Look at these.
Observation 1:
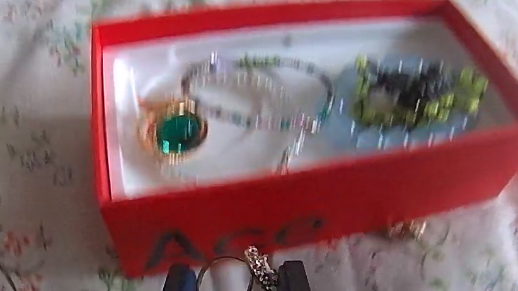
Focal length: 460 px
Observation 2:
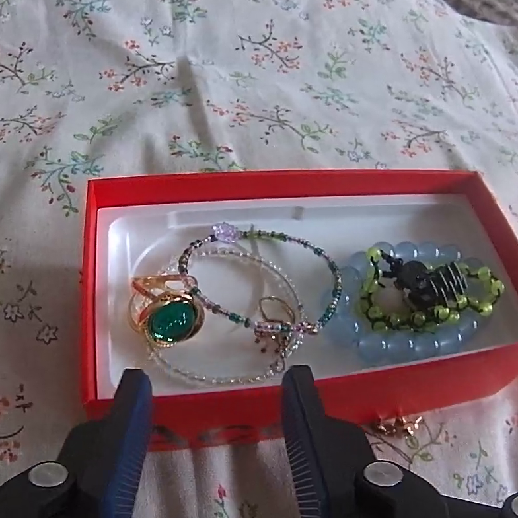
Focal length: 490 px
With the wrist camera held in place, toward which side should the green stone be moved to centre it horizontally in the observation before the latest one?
Right.
